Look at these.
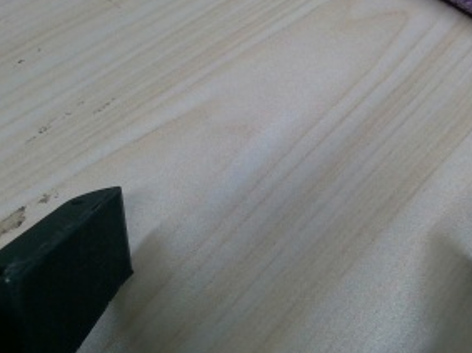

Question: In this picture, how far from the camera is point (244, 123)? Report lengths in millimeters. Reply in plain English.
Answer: The image puts point (244, 123) at a depth of 119 mm.

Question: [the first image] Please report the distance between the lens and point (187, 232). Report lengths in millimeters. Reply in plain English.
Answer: From the lens, point (187, 232) is about 104 mm away.

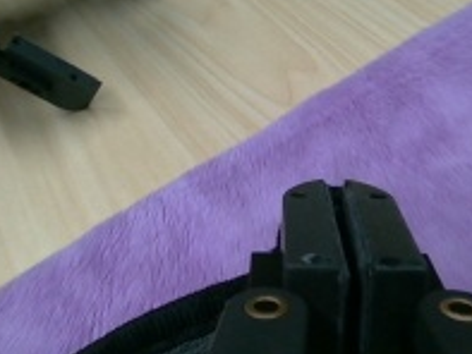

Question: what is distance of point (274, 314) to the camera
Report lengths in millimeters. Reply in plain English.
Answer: From the lens, point (274, 314) is about 70 mm away.

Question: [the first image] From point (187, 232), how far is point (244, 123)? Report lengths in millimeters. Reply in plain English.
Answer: Point (244, 123) lies at a distance from point (187, 232) of about 40 mm.

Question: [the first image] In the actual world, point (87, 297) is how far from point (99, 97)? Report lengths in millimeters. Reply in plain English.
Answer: The segment joining point (87, 297) and point (99, 97) has a length of 79 mm.

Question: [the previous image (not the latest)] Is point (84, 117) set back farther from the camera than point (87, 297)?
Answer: Yes.

